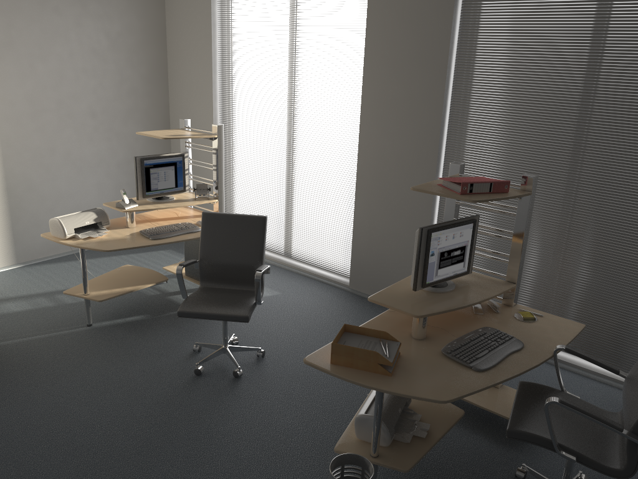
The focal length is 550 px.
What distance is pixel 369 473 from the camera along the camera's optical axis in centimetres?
262

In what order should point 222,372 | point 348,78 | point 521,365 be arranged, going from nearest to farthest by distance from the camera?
point 521,365
point 222,372
point 348,78

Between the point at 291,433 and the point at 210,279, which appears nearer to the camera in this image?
the point at 291,433

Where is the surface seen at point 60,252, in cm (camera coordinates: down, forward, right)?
(15, 600, -281)

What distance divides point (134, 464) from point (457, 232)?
7.33 feet

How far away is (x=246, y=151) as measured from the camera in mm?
6040

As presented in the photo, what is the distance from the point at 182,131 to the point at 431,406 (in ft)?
10.7

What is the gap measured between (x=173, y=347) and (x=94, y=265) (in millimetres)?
2052

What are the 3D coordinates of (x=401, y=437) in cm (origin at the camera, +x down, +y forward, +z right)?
(103, 288, 43)

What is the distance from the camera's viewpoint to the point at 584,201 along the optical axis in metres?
3.94

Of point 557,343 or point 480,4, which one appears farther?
point 480,4

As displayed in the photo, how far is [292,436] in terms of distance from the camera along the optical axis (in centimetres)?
333

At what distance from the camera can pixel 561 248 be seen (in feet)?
13.5

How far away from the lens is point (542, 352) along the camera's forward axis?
2.94 meters

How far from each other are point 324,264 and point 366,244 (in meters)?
0.67

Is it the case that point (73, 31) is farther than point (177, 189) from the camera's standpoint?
Yes

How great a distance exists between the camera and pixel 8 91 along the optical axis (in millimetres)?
5233

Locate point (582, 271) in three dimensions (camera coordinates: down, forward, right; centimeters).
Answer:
(24, 406, 193)

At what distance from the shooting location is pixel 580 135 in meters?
3.87

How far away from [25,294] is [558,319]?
4480mm

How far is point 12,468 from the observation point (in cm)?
297

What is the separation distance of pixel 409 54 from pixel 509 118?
0.98 m

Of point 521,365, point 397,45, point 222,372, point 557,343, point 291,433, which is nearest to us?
point 521,365
